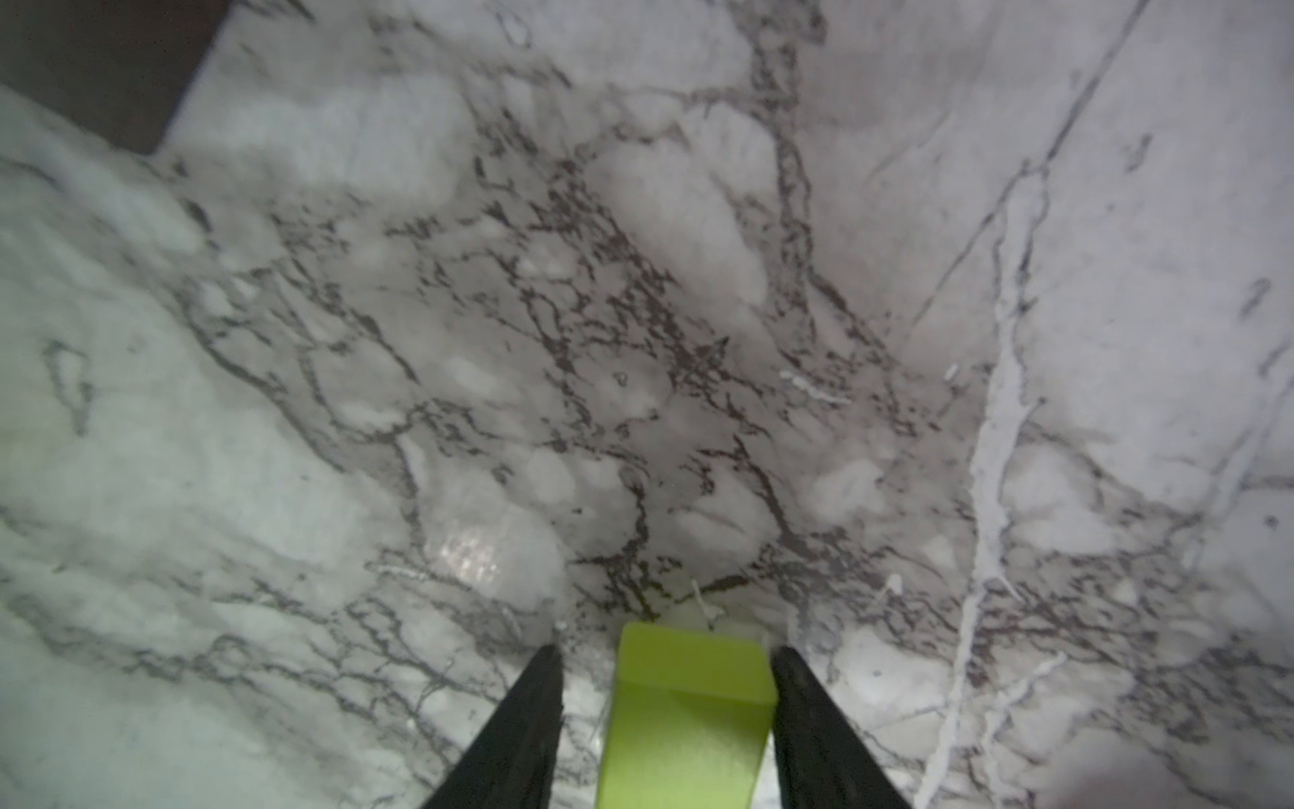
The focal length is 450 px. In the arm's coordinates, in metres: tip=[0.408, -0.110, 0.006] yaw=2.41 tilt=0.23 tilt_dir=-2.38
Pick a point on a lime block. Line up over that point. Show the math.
Lime block: at (686, 722)
Where the gripper would land: (662, 677)
Error right in the image ~ 0.004 m
Error up in the image ~ 0.005 m, ignoring height (the point only appears below the landing spot because of the viewpoint)
Image right, in the arm's axes = (cos(yaw), sin(yaw)) = (cos(2.41), sin(2.41)) = (-0.744, 0.668)
Image up, in the arm's axes = (-sin(yaw), cos(yaw)) = (-0.668, -0.744)
Move = error right * image right + error up * image up = 0.004 * (-0.744, 0.668) + 0.005 * (-0.668, -0.744) = (-0.006, -0.001) m
Goal = tip + move = (0.408, -0.110) + (-0.006, -0.001) = (0.402, -0.111) m
Length of the move = sqrt((-0.006)**2 + (-0.001)**2) = 0.006 m
Already lined up (within 0.02 m)? 0.006 < 0.02, so yes
